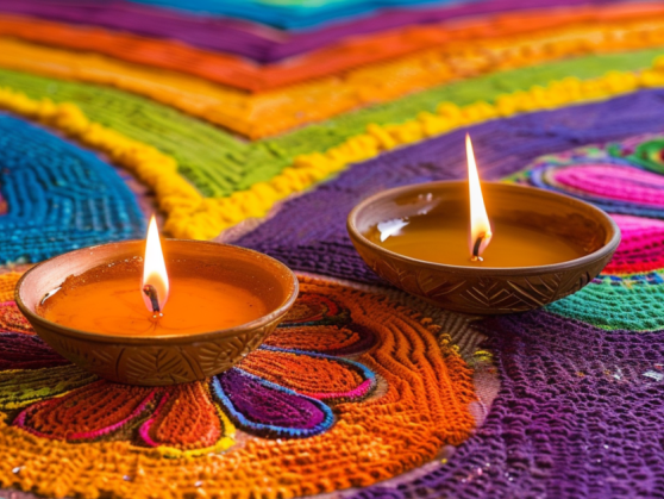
Guess the length of the rim of clay bowl at [157, 338]. (Unit: centimetres)
7.7 cm

How long is the terracotta bowl at [161, 349]? (Unit: centimetres)
7.5 cm

How big is the small clay oil lamp at [156, 306] along its longest side? (Unit: centimetres)
8.1 cm

